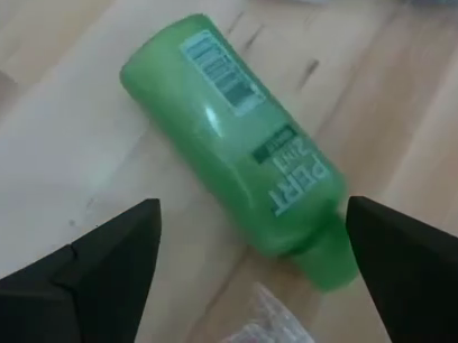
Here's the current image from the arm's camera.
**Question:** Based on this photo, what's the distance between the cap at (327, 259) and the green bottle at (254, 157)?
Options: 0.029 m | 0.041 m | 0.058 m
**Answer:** 0.041 m

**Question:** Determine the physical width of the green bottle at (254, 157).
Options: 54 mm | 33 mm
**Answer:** 33 mm

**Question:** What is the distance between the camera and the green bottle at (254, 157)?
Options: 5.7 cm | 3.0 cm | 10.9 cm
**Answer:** 10.9 cm

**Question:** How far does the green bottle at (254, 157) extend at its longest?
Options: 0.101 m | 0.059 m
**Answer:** 0.101 m

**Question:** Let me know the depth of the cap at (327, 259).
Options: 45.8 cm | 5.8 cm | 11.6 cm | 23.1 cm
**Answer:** 11.6 cm

